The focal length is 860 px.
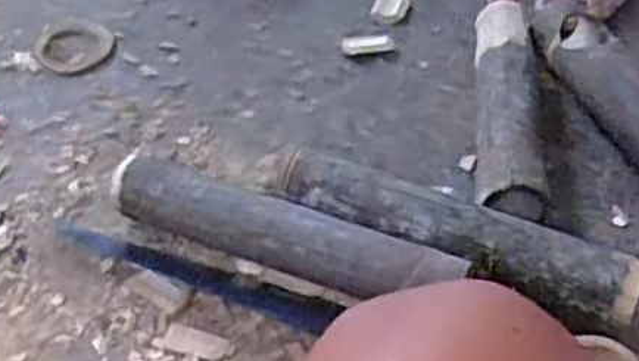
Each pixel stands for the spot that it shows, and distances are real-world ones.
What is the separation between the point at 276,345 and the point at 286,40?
0.42 m

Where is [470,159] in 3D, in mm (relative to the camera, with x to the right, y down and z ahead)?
(164, -22, 932)

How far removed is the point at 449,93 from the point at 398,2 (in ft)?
0.62

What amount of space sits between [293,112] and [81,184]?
242 millimetres

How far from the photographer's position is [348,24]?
3.576 feet

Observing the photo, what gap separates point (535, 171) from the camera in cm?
84.3

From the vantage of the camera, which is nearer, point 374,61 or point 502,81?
point 502,81

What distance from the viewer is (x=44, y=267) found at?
83.6cm

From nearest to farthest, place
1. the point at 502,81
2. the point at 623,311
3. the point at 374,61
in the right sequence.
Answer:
the point at 623,311, the point at 502,81, the point at 374,61

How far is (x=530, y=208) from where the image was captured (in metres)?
0.82

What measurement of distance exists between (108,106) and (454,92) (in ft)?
1.29

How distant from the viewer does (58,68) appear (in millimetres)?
1070

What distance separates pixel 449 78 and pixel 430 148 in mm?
106

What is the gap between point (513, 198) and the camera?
2.691ft

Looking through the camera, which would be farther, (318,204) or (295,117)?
(295,117)

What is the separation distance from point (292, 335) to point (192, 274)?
4.61 inches

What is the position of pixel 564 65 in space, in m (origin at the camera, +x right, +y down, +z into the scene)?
(0.286, -0.134, 0.997)

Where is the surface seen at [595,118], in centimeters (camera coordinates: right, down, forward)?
(31.3, -7.0, 96.7)

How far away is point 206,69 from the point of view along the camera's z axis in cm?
100.1

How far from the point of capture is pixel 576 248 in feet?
2.57

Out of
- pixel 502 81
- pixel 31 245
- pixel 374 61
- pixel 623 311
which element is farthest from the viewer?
pixel 374 61

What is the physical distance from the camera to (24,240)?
2.817 feet
